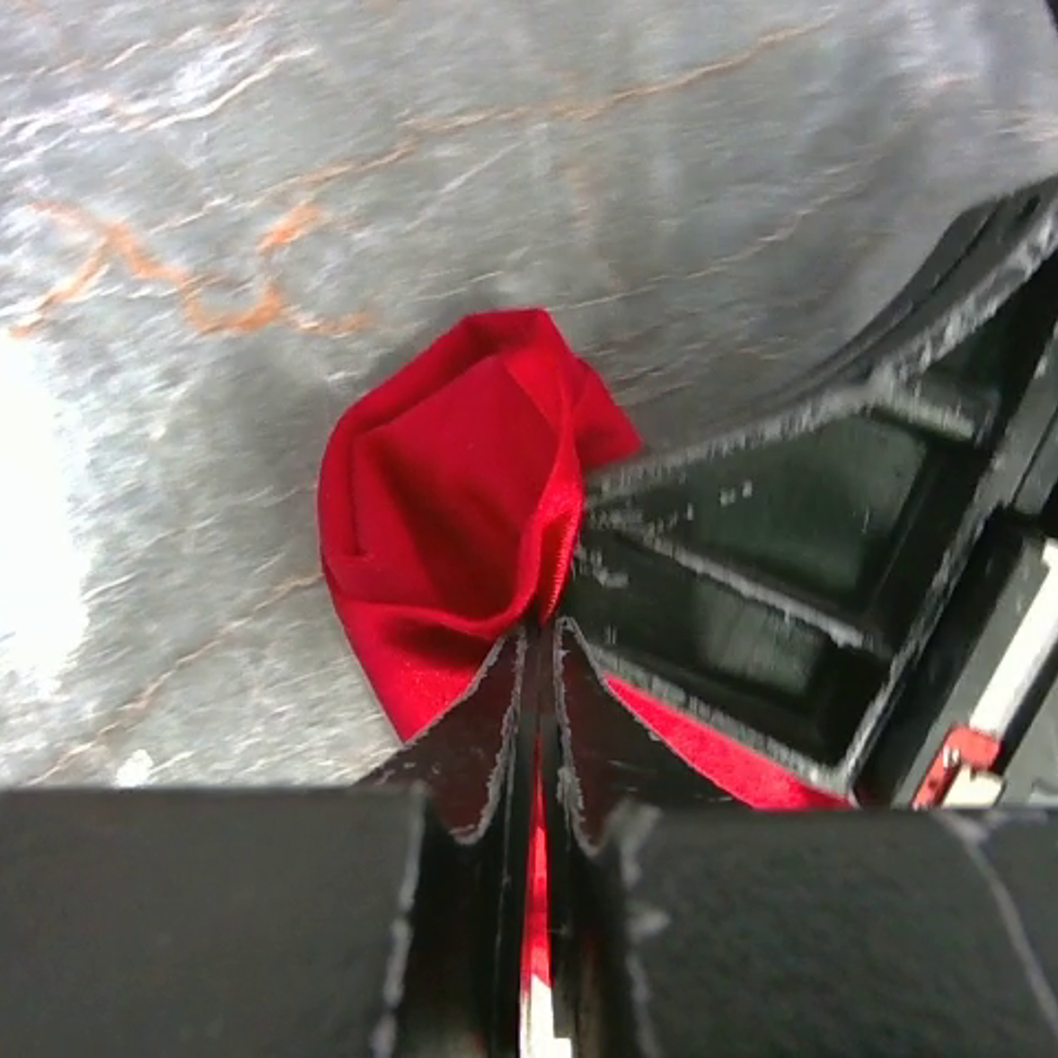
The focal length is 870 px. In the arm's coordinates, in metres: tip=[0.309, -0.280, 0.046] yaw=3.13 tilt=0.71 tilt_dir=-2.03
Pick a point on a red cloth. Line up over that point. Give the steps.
Red cloth: pixel (452, 468)
Spot straight below the gripper: (541, 640)
Error right in the image ≈ -0.012 m
Error up in the image ≈ 0.029 m
Image right, in the arm's axes = (cos(yaw), sin(yaw)) = (cos(3.13), sin(3.13)) = (-1.000, 0.012)
Image up, in the arm's axes = (-sin(yaw), cos(yaw)) = (-0.012, -1.000)
Move = error right × image right + error up × image up = -0.012 × (-1.000, 0.012) + 0.029 × (-0.012, -1.000) = (0.012, -0.029) m
Target = tip + move = (0.309, -0.280) + (0.012, -0.029) = (0.321, -0.309) m
Length of the move = √(0.012² + (-0.029)²) = 0.031 m
Already lined up (within 0.02 m)? 0.031 ≥ 0.02, so no
